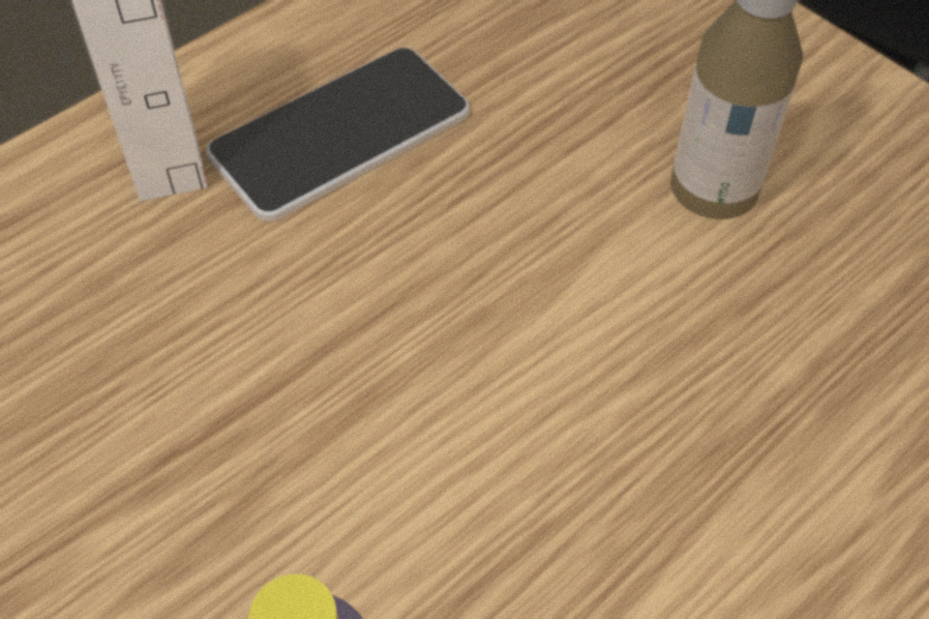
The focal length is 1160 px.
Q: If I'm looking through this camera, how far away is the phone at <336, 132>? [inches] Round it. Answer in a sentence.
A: It's about 28 inches away.
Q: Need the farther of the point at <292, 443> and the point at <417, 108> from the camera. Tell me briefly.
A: The point at <417, 108>, I'd say.
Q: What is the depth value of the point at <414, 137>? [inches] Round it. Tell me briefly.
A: Depth: 28 inches.
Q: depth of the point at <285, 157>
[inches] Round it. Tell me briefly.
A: Approximately 28 inches.
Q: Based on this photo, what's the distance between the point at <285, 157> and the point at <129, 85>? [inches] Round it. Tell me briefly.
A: Close to 4 inches.
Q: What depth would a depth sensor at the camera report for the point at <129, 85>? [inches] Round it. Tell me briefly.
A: Maybe 24 inches.
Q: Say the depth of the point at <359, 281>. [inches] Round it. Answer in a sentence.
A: The camera is 26 inches from the point at <359, 281>.
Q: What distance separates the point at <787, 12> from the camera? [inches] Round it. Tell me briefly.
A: Around 23 inches.
